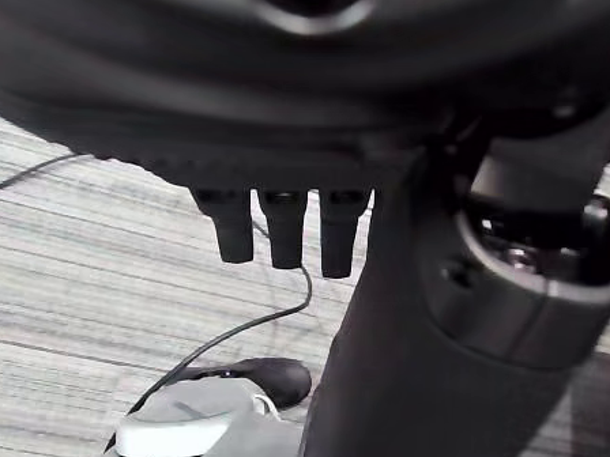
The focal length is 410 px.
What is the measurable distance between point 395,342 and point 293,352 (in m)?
0.539

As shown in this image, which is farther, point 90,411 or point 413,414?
point 90,411

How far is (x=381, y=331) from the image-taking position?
2.60 inches

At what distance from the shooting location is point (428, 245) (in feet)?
0.185

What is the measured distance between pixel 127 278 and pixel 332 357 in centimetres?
54.1

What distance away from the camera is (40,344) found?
1.737 ft

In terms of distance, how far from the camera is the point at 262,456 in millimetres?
194

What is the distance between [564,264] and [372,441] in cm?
5.1

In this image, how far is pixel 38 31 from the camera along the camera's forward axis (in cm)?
4.9

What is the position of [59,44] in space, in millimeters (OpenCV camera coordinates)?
(-27, -20, 50)

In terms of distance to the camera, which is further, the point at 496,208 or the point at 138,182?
the point at 138,182

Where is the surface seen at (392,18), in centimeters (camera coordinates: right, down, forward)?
(0.9, -2.1, 4.3)

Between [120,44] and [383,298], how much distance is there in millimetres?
49

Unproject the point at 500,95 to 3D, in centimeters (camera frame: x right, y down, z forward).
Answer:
(2.3, -1.5, 4.8)

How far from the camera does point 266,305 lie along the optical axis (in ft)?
1.936

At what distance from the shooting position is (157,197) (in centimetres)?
61.2

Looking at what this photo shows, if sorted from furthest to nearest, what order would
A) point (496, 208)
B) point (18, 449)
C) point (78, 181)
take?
point (78, 181) > point (18, 449) > point (496, 208)

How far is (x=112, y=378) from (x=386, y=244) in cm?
56.4

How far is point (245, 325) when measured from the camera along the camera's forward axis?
574mm

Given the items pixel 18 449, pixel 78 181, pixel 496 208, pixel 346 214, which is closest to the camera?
pixel 496 208

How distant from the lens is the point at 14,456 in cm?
48.8

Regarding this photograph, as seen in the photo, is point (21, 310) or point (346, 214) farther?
point (21, 310)
